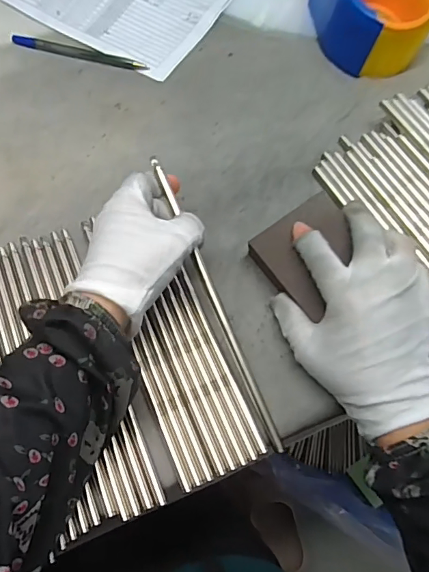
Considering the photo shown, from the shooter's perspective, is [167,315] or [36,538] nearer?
[36,538]

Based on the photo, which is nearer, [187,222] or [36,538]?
[36,538]

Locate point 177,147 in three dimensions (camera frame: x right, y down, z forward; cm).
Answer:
(-3.5, -12.2, 42.0)

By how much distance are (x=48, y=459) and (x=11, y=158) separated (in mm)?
286

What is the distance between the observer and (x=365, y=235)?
1.056 ft

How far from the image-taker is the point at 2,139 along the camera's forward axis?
41.2 centimetres

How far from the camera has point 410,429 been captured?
28.8 cm

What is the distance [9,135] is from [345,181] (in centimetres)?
30.0

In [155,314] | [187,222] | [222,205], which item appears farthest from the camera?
[222,205]

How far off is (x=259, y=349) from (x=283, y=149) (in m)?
0.192

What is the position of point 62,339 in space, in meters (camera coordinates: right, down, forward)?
(-0.083, 0.030, 0.238)

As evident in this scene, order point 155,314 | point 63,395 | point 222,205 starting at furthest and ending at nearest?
point 222,205
point 155,314
point 63,395

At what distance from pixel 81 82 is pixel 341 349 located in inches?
13.78

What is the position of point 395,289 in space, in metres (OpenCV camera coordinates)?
(0.114, 0.004, 0.302)

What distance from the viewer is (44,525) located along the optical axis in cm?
24.0

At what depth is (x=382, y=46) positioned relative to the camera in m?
0.451

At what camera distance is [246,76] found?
463mm

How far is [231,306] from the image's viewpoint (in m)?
0.358

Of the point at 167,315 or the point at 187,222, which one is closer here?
the point at 187,222

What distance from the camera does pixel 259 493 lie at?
0.894 m

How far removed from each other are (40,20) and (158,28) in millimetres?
122

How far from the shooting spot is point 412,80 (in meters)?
0.470

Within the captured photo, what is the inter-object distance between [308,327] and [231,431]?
0.293ft
